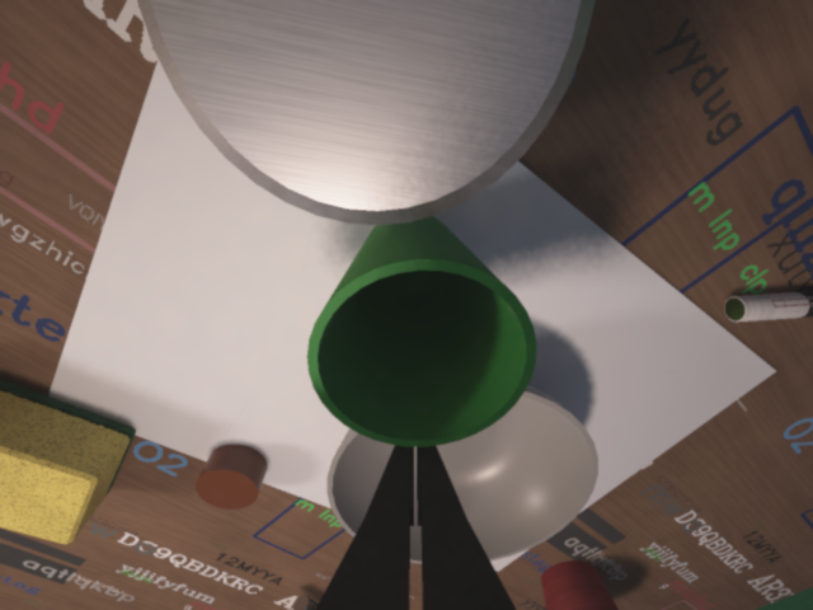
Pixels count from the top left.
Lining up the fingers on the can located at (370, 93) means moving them 1 cm to the left and 11 cm up.
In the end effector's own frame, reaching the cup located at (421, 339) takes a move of 0 cm to the right, 2 cm up and 4 cm forward.
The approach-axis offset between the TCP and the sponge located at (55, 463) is 3 cm.
